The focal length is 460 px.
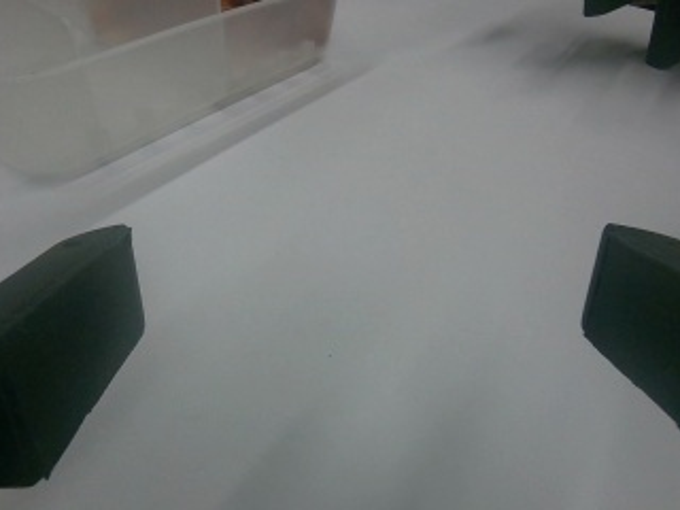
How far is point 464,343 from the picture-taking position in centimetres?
16.5

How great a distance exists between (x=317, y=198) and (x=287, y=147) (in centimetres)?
4.5

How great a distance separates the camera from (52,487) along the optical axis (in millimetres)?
117

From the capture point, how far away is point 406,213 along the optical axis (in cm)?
21.5

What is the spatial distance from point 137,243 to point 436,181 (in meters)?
0.145

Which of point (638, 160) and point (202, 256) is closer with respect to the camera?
point (202, 256)

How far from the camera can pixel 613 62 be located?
0.387m

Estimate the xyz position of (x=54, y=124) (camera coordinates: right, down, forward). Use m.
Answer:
(-0.116, -0.053, 0.184)

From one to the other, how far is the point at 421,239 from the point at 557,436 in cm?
9.3

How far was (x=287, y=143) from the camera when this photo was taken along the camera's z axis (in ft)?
0.812

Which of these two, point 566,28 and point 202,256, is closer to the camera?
point 202,256

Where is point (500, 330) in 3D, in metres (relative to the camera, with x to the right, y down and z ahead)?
(0.059, 0.028, 0.171)

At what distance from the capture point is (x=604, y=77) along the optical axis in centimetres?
36.1

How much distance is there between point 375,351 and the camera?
0.520 ft

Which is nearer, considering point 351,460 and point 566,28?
point 351,460

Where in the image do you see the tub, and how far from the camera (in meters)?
(109, 81), 0.192 meters

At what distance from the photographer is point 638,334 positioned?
7.9cm
